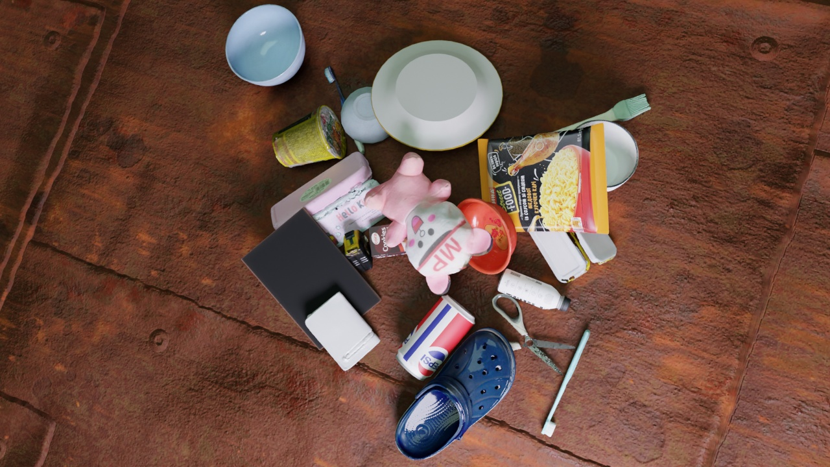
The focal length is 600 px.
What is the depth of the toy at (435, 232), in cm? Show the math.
Edges: (382, 183), (465, 267)
Physical size ≈ 19.2 cm
Size in pixels = √((465 − 382)² + (267 − 183)²) = 118 px
Depth = focal length × physical size / size in pixels = 600 × 19.2 / 118 = 97.6 cm
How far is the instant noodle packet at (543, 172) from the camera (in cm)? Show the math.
Edges: (480, 178), (606, 178)
Physical size ≈ 19.9 cm
Size in pixels = 606 − 480 = 126 px
Depth = focal length × physical size / size in pixels = 600 × 19.9 / 126 = 94.8 cm
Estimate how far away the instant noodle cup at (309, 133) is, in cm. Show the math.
Edges: (279, 163), (341, 125)
Physical size ≈ 13.0 cm
Size in pixels = √((341 − 279)² + (163 − 125)²) = 73 px
Depth = focal length × physical size / size in pixels = 600 × 13.0 / 73 = 106.8 cm
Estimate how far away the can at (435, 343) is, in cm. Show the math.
Edges: (461, 305), (407, 371)
Physical size ≈ 14.0 cm
Size in pixels = √((461 − 407)² + (371 − 305)²) = 85 px
Depth = focal length × physical size / size in pixels = 600 × 14.0 / 85 = 98.8 cm
